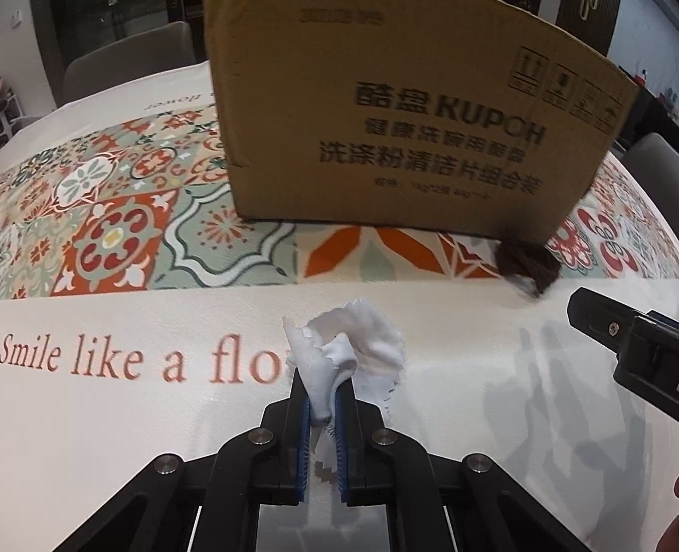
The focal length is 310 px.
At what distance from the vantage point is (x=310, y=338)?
4.09 inches

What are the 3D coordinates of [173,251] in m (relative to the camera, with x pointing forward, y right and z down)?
(0.177, -0.106, -0.017)

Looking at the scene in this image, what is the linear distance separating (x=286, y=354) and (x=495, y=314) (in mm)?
122

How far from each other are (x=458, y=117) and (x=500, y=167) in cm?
4.3

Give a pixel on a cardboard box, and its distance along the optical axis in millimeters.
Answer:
(400, 108), 129 millimeters

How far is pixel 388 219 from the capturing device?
0.192 m

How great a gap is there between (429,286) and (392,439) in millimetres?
113

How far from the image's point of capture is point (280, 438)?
75mm

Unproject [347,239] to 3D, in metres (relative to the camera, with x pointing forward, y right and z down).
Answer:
(0.191, 0.005, -0.023)

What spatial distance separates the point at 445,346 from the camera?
15.2 centimetres

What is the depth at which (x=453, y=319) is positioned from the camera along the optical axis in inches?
6.38

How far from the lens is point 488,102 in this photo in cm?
12.0

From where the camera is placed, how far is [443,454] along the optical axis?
0.388 ft

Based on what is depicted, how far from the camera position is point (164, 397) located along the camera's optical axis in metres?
0.123

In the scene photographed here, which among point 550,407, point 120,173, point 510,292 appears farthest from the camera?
point 120,173

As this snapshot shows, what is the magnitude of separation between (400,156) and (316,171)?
46 mm

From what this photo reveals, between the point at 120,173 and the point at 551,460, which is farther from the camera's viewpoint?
the point at 120,173

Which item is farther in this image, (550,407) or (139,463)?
(550,407)
